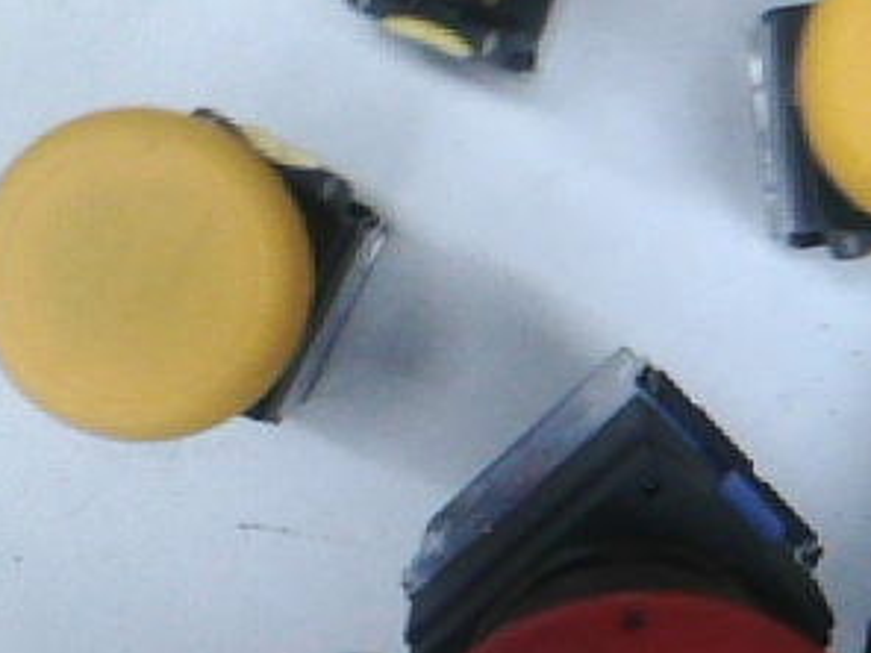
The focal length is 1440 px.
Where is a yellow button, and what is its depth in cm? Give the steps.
Location: (142, 245)
Edge pixels: (144, 110), (144, 436)
Size in the image = 436 - 110 = 326 px
True size ≈ 3.7 cm
Distance = focal length · true size / size in the image = 1440 · 3.7 / 326 = 16.3 cm
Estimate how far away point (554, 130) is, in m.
0.239
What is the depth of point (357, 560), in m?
0.245
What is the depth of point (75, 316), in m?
0.165
